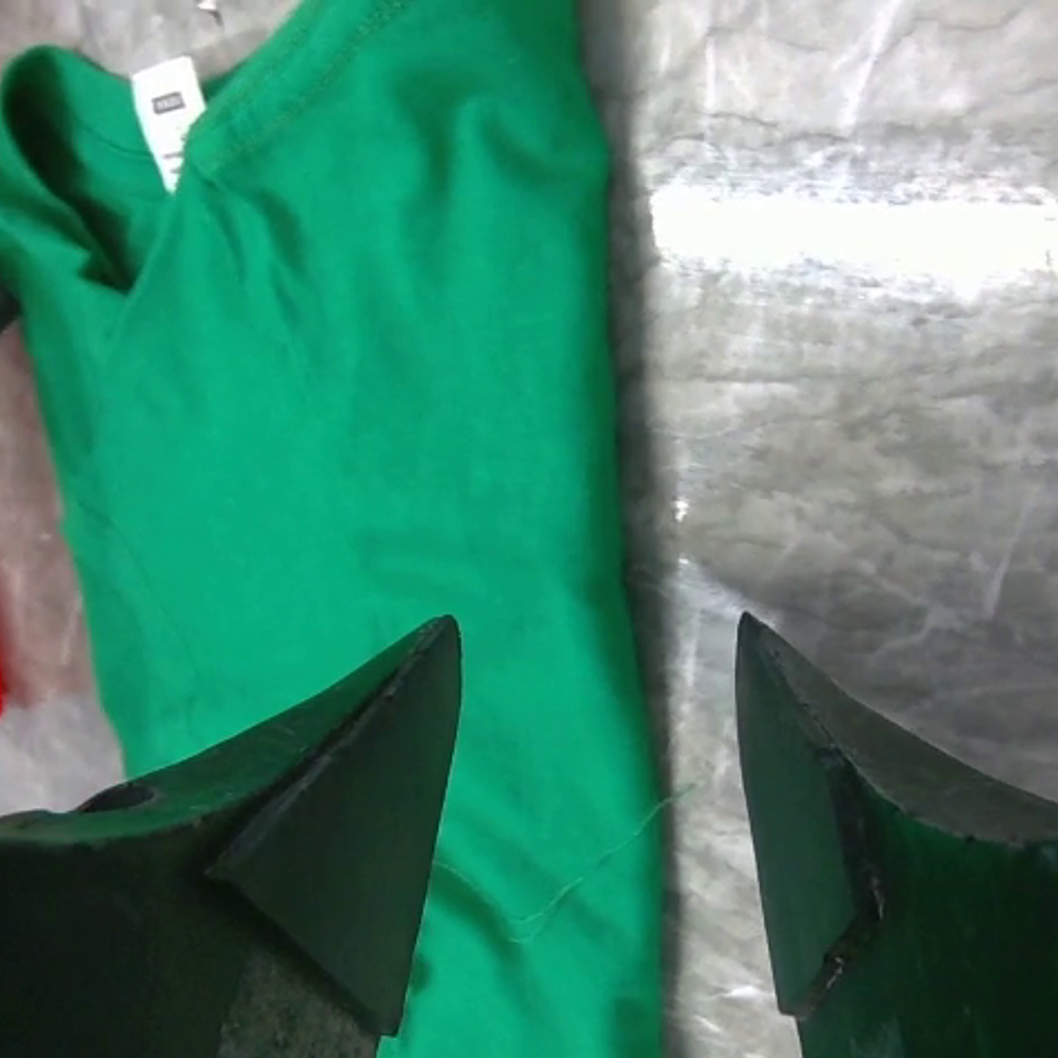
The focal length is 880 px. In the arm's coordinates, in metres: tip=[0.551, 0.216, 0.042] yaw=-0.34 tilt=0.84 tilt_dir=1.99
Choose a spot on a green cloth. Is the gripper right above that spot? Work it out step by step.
Green cloth: pixel (324, 368)
Going straight down, the gripper lands at: (668, 600)
Error right in the image ≈ -0.080 m
Error up in the image ≈ 0.040 m
Image right, in the arm's axes = (cos(yaw), sin(yaw)) = (cos(-0.34), sin(-0.34)) = (0.943, -0.333)
Image up, in the arm's axes = (-sin(yaw), cos(yaw)) = (0.333, 0.943)
Move = error right · image right + error up · image up = -0.080 · (0.943, -0.333) + 0.040 · (0.333, 0.943) = (-0.062, 0.064) m
New position = tip + move = (0.551, 0.216) + (-0.062, 0.064) = (0.489, 0.280) m
Length of the move = √((-0.062)² + 0.064²) = 0.089 m
Lined up (within 0.02 m)? 0.089 ≥ 0.02, so no
